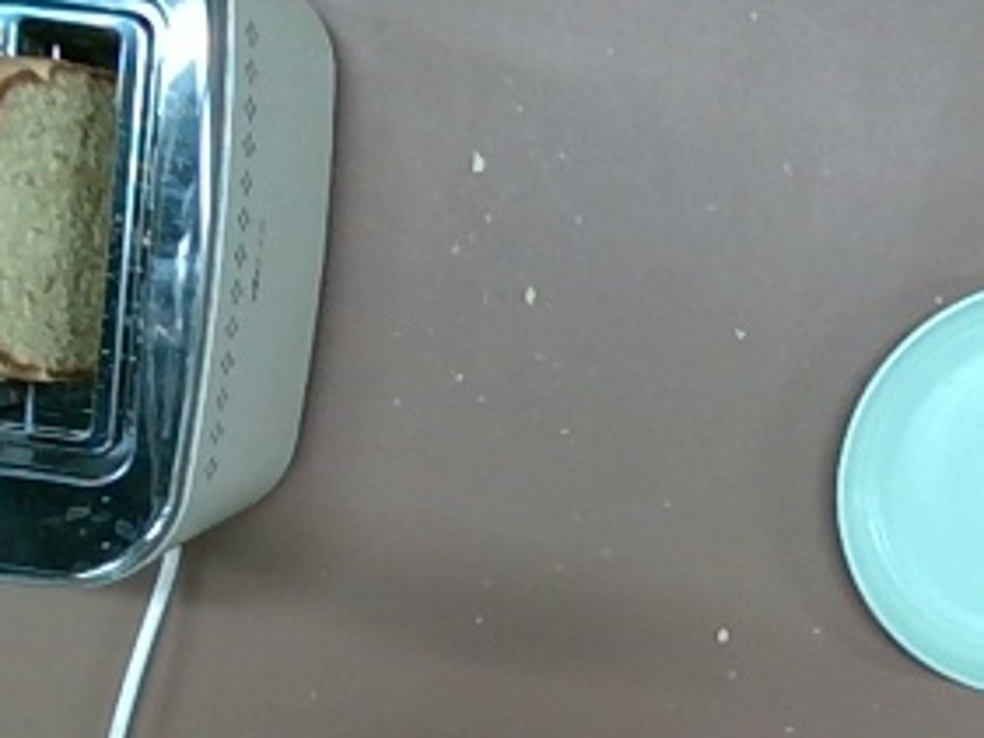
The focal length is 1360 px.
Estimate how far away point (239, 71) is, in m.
0.471
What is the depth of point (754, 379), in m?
0.645
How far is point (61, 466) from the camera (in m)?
0.468
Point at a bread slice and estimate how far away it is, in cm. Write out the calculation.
Position in the image: (22, 134)
Endpoints: (15, 57), (15, 375)
Apparent size = 375 - 57 = 318 px
Physical size ≈ 10.1 cm
Distance from the camera = focal length · physical size / apparent size = 1360 · 10.1 / 318 = 43.2 cm
